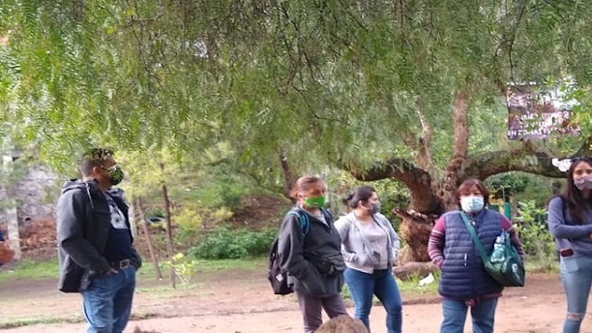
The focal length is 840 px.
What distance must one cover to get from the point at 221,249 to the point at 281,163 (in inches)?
441

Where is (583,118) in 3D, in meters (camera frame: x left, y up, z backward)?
(-1.98, 0.33, -5.58)

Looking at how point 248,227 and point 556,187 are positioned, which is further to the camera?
point 248,227

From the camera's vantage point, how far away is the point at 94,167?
3.97 meters

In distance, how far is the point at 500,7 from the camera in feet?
9.98

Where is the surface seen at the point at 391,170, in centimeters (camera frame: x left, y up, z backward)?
(-110, -5, -960)

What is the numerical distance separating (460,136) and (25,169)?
566 cm

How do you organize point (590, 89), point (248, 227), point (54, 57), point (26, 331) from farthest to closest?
point (248, 227)
point (26, 331)
point (590, 89)
point (54, 57)

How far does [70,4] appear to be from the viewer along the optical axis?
3.05 m

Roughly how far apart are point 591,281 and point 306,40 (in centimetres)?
248

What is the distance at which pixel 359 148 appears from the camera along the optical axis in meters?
3.67

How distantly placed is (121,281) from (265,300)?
6.16m

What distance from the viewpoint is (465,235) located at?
4732 mm

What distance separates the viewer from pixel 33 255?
44.4 feet

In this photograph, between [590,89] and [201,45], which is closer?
[201,45]

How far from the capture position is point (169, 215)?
12.5 meters

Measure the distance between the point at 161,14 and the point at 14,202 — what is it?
9232mm

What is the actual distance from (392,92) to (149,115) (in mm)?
953

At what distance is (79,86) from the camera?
3.24 m

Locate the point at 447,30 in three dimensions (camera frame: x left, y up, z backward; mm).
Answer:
(-538, 485, -2945)

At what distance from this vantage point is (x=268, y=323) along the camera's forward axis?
793cm

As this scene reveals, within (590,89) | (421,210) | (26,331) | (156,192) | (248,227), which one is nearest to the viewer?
(590,89)

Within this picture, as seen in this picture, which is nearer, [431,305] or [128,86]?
[128,86]
